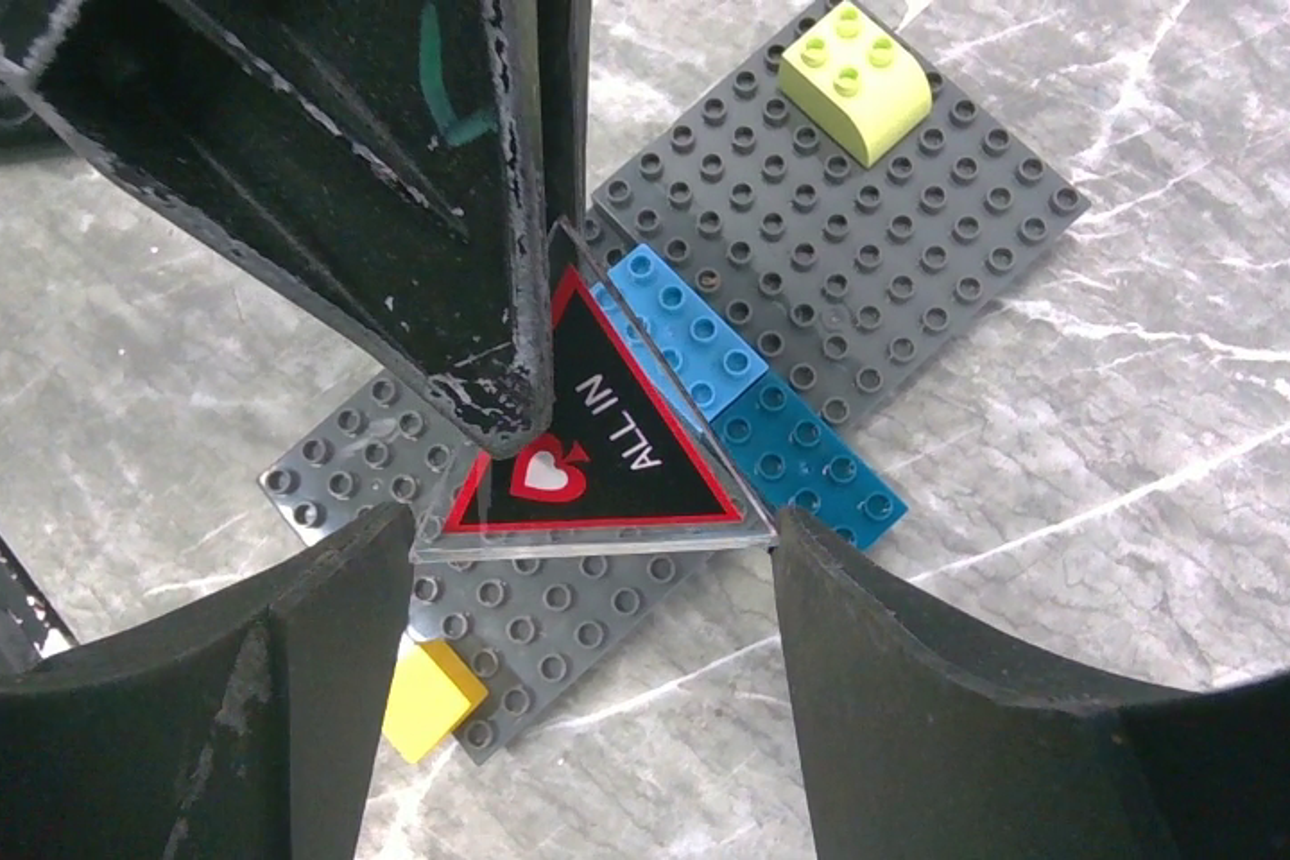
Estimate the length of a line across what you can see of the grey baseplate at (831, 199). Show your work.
Physical size: about 12.6 cm
Edges: (710, 92), (969, 321)
Apparent size = sqrt((969 - 710)^2 + (321 - 92)^2) = 346 px
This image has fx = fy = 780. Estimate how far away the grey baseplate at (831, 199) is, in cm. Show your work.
Distance from the camera = focal length * physical size / apparent size = 780 * 12.6 / 346 = 28.4 cm
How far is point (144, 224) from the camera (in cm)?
32.2
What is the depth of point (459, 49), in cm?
10.0
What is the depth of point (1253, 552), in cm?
26.9
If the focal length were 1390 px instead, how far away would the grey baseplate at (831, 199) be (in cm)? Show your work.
Distance from the camera = focal length * physical size / apparent size = 1390 * 12.6 / 346 = 50.6 cm
